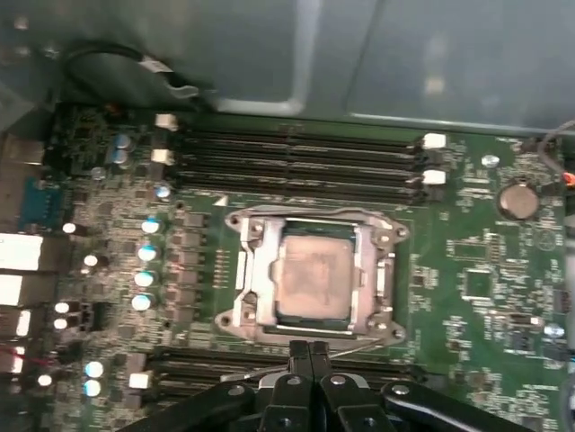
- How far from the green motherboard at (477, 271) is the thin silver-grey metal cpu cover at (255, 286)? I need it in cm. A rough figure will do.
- 13 cm.
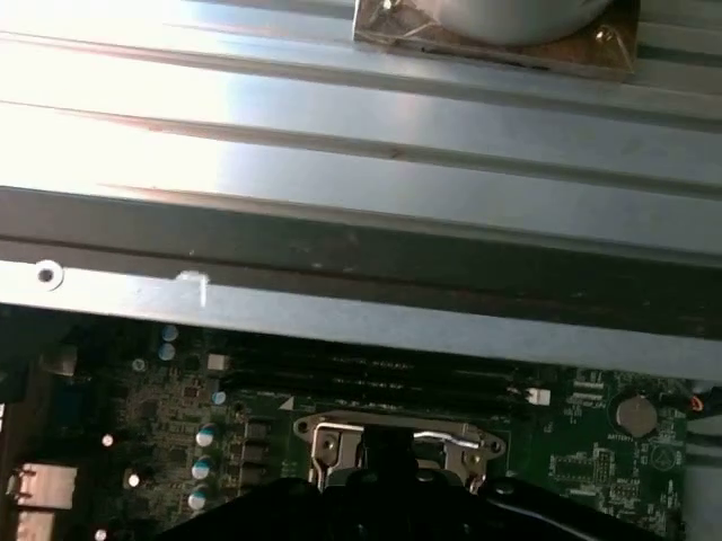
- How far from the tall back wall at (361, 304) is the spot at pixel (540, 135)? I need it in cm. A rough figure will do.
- 22 cm.
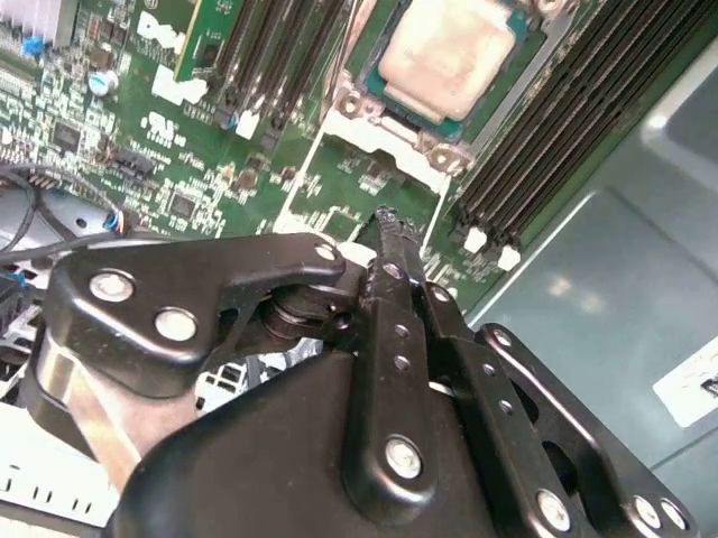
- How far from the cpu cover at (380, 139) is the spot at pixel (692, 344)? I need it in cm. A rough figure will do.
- 13 cm.
